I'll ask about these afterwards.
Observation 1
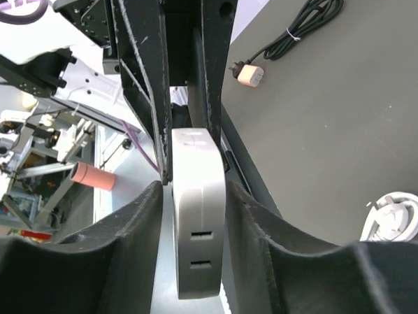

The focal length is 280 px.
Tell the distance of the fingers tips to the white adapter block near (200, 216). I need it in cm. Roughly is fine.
6
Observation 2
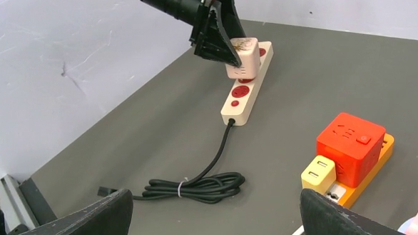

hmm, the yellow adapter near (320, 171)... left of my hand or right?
right
